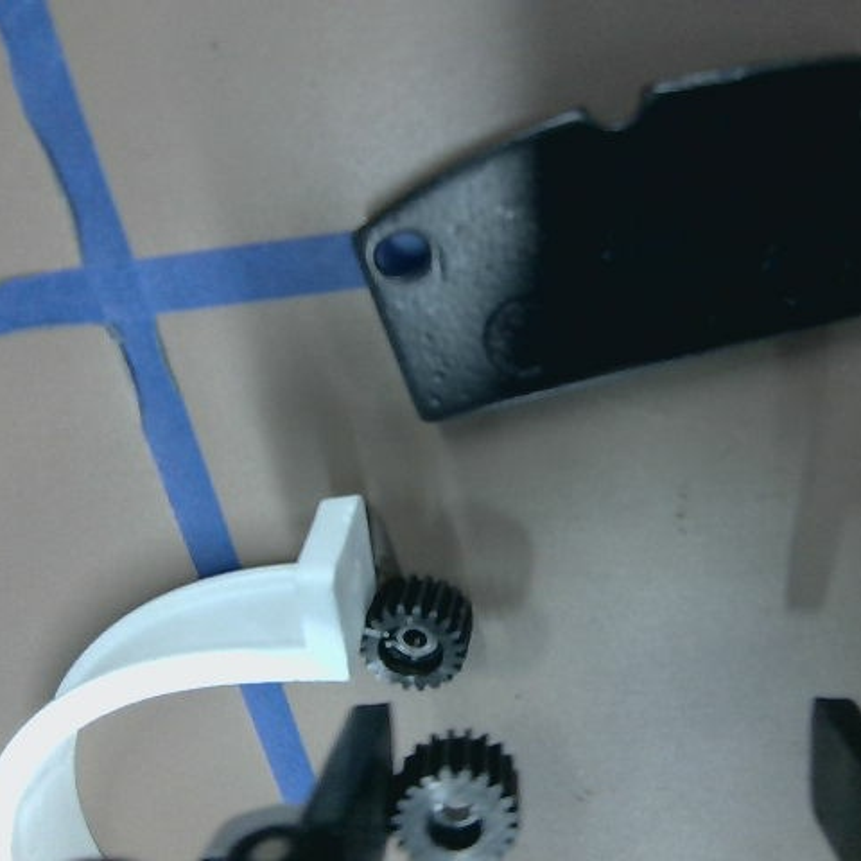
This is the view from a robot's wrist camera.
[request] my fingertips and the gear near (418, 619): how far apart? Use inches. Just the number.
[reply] 1.6
